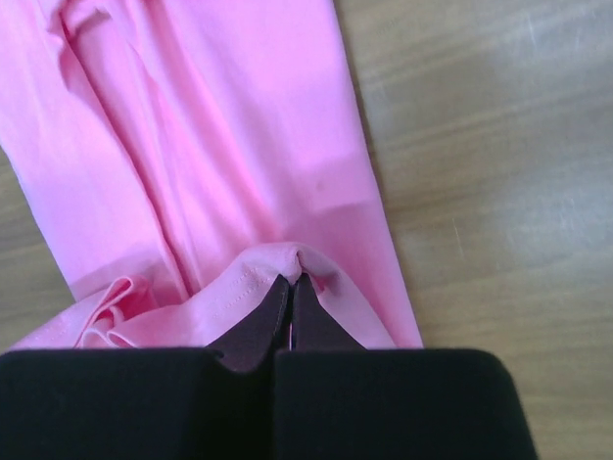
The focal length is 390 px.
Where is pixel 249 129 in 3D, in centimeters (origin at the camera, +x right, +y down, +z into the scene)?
(-2.8, -4.8, 18.5)

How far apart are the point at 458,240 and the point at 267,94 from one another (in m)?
0.111

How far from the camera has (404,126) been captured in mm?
167

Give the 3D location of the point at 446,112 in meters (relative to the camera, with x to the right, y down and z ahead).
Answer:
(0.058, -0.049, 0.160)

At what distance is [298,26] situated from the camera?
0.165m

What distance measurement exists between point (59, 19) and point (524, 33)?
0.217 metres

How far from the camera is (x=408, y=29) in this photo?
0.154 metres

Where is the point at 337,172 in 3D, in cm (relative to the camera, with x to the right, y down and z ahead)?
(1.4, -2.7, 17.9)

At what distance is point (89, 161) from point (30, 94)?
0.051 metres

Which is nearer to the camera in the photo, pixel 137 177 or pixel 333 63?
pixel 333 63

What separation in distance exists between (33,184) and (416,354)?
28.0 centimetres

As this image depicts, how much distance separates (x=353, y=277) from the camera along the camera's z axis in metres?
0.192

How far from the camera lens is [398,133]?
16.9 cm

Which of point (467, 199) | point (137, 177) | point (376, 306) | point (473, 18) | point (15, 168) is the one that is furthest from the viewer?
point (15, 168)

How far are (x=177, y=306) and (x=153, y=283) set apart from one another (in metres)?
0.027

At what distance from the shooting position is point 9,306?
12.49 inches

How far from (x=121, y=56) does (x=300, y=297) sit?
0.163m

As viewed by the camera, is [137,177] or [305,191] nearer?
[305,191]

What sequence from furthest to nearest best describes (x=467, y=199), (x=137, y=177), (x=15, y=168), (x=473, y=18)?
(x=15, y=168) > (x=137, y=177) > (x=467, y=199) > (x=473, y=18)

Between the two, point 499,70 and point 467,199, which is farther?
point 467,199

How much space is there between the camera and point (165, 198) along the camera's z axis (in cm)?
21.5

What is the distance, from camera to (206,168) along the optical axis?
19.9 cm

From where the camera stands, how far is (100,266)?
24.6cm
